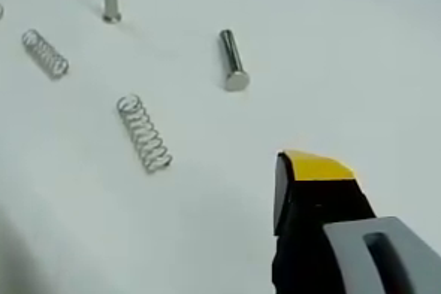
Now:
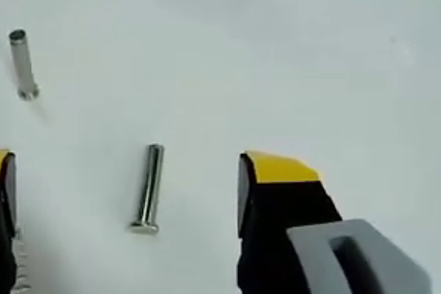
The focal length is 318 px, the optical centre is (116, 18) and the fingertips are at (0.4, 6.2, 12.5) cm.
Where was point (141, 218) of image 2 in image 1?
[235, 69]
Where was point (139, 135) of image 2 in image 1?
[209, 31]
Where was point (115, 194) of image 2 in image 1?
[206, 66]
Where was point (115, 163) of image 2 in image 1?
[198, 48]
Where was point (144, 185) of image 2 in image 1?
[228, 53]
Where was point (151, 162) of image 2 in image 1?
[227, 40]
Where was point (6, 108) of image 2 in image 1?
[95, 31]
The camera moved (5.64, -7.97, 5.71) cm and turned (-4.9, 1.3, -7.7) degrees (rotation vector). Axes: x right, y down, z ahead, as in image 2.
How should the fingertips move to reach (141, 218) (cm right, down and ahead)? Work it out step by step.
Same point in image 1: (235, 69)
Lens distortion: too large to triangulate
Depth ≈ 15.2 cm
Right of the camera ≈ 1.4 cm
Down from the camera ≈ 11.3 cm
Offset = (right, down, depth) - fingertips = (1.4, 11.3, 15.2) - (0.4, 6.2, 12.5) = (1.0, 5.1, 2.7) cm
Between the fingers? no
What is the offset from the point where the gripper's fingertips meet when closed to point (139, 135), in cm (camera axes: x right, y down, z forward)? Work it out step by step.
Same point in image 1: (209, 31)
Lens distortion: small
Without the rotation = (209, 31) rotated by (4.9, -1.3, 7.7) degrees = (200, 16)
Parallax in y = 16 - 135 = -119 px
Pixels from centre = 16 - 18 = -2 px
Depth = (focal length × move down - pixels from centre × move ahead) / parallax = (318 × (-7.97) - (-2) × 5.71) / (-119) = (-2534.46 - (-11.42)) / (-119) = -2523.04 / (-119) = 21.2 cm
Right of the camera ≈ 1.6 cm
Down from the camera ≈ 8.2 cm
Offset = (right, down, depth) - fingertips = (1.6, 8.2, 21.2) - (0.4, 6.2, 12.5) = (1.2, 2.0, 8.7) cm
Between the fingers? no
